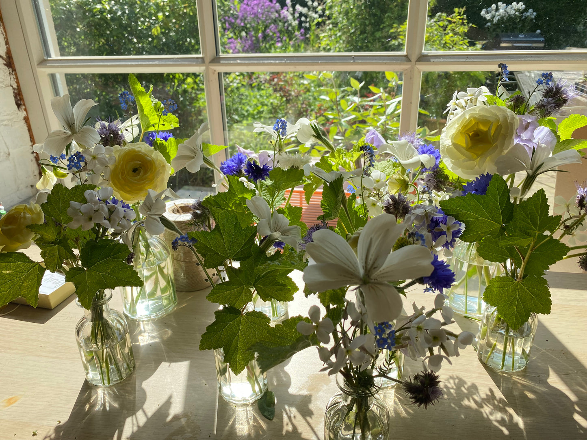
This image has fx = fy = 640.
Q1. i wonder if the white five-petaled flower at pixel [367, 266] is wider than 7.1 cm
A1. yes

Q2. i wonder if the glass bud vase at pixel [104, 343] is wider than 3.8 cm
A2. yes

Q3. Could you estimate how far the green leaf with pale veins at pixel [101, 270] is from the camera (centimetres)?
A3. 60.8 cm

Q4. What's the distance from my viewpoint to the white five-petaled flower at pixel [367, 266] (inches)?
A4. 19.7 in

